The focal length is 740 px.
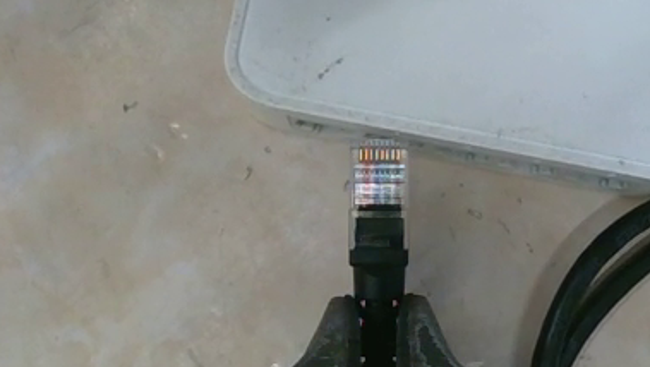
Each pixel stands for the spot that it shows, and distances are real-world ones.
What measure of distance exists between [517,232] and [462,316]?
2.3 cm

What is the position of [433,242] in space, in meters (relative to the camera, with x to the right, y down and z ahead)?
(0.025, 0.013, 0.165)

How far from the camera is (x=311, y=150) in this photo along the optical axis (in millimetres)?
169

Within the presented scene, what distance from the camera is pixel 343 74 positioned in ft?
0.484

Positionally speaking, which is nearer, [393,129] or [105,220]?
[393,129]

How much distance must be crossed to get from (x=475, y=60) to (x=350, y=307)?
0.180 ft

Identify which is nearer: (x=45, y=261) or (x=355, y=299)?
(x=355, y=299)

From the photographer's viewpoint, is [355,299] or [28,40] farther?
[28,40]

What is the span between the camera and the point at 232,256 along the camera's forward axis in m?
0.166

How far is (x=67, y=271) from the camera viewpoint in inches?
6.60

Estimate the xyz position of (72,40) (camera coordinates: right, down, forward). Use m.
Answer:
(-0.056, -0.032, 0.175)

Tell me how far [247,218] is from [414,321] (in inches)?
2.19

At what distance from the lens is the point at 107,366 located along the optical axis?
165 mm

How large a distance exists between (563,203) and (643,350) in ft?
0.125

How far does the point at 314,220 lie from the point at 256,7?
1.86 inches

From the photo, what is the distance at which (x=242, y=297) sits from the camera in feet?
0.542

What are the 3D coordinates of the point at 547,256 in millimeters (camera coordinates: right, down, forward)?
(51, 16, 163)

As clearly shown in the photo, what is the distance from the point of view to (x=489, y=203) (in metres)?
0.165

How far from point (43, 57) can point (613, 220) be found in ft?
0.438

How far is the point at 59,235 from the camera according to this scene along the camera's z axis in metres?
0.169

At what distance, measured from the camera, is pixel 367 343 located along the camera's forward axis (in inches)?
4.98
